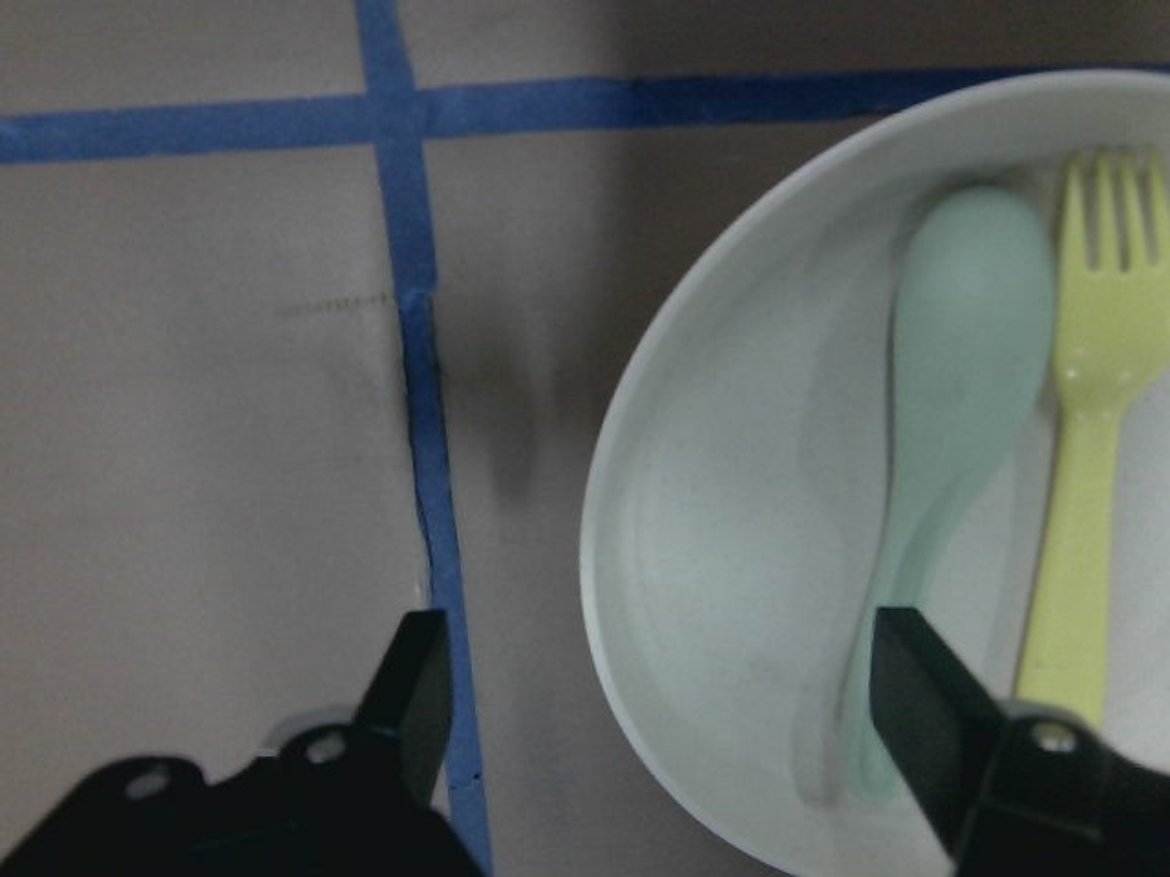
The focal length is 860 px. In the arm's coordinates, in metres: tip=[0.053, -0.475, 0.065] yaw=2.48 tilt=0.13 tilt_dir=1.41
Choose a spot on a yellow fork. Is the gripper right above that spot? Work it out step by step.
Yellow fork: pixel (1110, 351)
Going straight down, the gripper lands at: (637, 527)
Error right in the image ~ 0.101 m
Error up in the image ~ 0.044 m
Image right, in the arm's axes = (cos(yaw), sin(yaw)) = (cos(2.48), sin(2.48)) = (-0.789, 0.614)
Image up, in the arm's axes = (-sin(yaw), cos(yaw)) = (-0.614, -0.789)
Move = error right * image right + error up * image up = 0.101 * (-0.789, 0.614) + 0.044 * (-0.614, -0.789) = (-0.107, 0.027) m
New position = tip + move = (0.053, -0.475) + (-0.107, 0.027) = (-0.054, -0.448) m
Distance to move = sqrt((-0.107)**2 + 0.027**2) = 0.110 m
Lined up (within 0.02 m)? 0.110 >= 0.02, so no
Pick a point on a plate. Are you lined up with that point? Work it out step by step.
Plate: pixel (737, 492)
Going straight down, the gripper lands at: (637, 527)
Error right in the image ~ 0.026 m
Error up in the image ~ 0.006 m
Image right, in the arm's axes = (cos(yaw), sin(yaw)) = (cos(2.48), sin(2.48)) = (-0.789, 0.614)
Image up, in the arm's axes = (-sin(yaw), cos(yaw)) = (-0.614, -0.789)
Move = error right * image right + error up * image up = 0.026 * (-0.789, 0.614) + 0.006 * (-0.614, -0.789) = (-0.024, 0.011) m
New position = tip + move = (0.053, -0.475) + (-0.024, 0.011) = (0.029, -0.464) m
Distance to move = sqrt((-0.024)**2 + 0.011**2) = 0.026 m
Lined up (within 0.02 m)? 0.026 >= 0.02, so no
